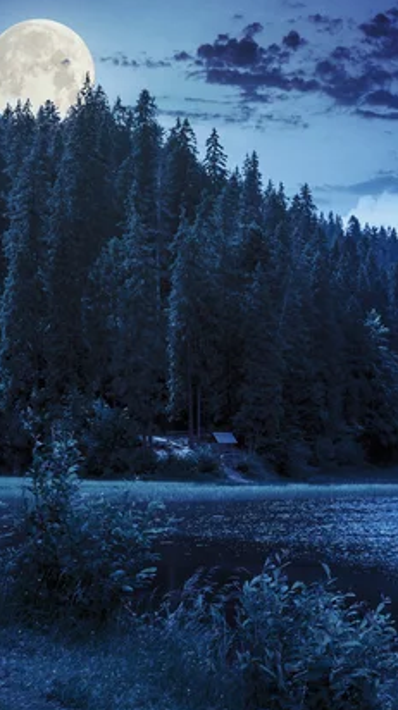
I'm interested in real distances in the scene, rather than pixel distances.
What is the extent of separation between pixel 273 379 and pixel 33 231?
2257cm

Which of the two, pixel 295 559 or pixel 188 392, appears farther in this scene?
pixel 188 392

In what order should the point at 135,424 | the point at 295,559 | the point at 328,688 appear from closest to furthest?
1. the point at 328,688
2. the point at 295,559
3. the point at 135,424

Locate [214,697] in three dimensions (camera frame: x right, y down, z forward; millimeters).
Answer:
(154, 3390, 9293)

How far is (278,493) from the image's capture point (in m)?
55.7

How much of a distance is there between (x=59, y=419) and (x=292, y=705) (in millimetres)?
57123

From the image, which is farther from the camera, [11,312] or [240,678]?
[11,312]

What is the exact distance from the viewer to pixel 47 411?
66571mm

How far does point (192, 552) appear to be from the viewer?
2691 cm

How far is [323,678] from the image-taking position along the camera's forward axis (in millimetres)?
8703

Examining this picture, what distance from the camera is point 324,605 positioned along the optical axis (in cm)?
973

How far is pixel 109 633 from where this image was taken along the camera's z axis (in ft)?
36.5

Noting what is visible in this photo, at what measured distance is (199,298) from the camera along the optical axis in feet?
249

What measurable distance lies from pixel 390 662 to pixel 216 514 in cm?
3143

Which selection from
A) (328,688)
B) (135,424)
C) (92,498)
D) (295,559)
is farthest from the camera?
(135,424)

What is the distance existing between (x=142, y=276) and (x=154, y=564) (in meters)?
48.5

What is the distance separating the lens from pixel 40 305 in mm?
70838

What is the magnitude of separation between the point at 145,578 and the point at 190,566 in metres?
12.3

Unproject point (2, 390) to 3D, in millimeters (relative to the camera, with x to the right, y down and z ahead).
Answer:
(-13786, 2487, 66421)

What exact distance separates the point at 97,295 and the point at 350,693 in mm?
64797

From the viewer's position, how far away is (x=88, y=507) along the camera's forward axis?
40.0 ft

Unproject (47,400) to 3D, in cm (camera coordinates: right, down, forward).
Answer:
(-1103, 333, 6877)

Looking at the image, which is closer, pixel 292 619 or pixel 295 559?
pixel 292 619
